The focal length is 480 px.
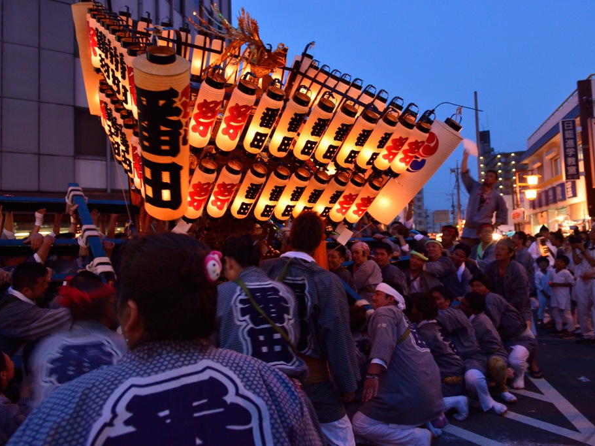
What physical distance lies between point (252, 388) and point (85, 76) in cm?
861

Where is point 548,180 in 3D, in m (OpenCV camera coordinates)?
(14.87, -2.51, 28.85)

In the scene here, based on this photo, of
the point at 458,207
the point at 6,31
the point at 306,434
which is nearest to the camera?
the point at 306,434

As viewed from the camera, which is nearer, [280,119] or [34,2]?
[280,119]

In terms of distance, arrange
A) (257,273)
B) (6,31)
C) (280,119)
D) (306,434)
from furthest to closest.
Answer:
1. (6,31)
2. (280,119)
3. (257,273)
4. (306,434)

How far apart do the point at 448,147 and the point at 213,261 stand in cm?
555

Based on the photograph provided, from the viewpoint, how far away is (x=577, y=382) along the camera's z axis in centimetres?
675

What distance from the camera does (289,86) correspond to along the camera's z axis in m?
7.14

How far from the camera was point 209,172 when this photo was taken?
225 inches

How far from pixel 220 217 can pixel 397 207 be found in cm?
244

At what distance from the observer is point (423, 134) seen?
20.7 ft

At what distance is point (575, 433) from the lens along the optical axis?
196 inches

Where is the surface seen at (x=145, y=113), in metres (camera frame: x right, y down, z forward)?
(-1.38, -0.99, 4.37)

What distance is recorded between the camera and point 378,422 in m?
4.26

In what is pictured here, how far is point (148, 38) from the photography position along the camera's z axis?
642 cm

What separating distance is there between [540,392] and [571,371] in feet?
4.20

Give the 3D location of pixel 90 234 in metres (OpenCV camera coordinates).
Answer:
(-2.56, 0.15, 5.92)

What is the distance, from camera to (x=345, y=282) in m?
6.24

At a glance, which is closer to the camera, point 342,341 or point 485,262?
point 342,341

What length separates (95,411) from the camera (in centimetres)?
121

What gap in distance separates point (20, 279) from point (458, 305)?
5021 millimetres

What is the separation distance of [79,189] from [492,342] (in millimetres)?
6231
